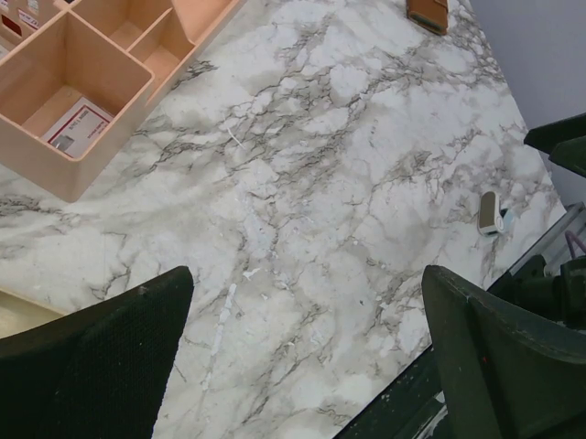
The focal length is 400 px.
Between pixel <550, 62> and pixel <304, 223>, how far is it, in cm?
58 centimeters
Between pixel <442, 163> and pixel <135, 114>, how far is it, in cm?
41 centimeters
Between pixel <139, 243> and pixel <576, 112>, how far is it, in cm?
74 centimeters
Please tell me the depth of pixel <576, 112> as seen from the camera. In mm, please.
664 millimeters
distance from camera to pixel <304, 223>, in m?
0.41 meters
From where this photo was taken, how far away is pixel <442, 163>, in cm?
55 centimeters
